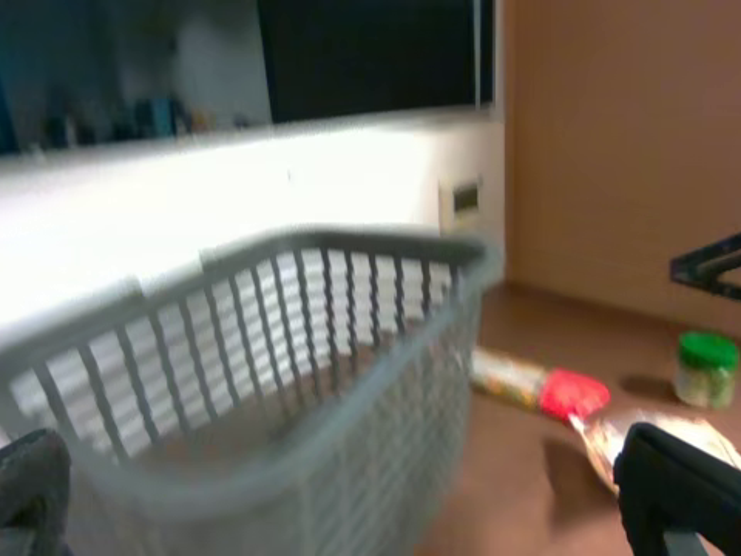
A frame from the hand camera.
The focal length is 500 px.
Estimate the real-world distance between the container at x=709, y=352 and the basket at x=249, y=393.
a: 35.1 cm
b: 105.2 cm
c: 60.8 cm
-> c: 60.8 cm
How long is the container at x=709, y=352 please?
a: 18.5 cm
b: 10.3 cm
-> b: 10.3 cm
